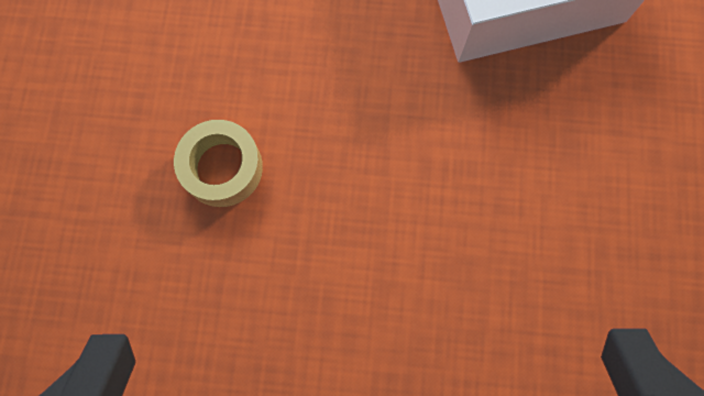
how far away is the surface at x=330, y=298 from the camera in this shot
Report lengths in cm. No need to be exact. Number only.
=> 35
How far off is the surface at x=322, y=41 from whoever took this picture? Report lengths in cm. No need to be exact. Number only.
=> 39
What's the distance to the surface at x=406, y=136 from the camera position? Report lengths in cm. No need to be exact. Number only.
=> 37
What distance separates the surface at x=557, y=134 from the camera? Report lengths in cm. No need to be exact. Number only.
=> 37
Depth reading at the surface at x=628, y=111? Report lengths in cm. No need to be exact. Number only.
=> 38
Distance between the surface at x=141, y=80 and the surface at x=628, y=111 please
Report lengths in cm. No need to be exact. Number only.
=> 31
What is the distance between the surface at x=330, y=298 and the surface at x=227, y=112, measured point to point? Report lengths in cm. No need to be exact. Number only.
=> 14
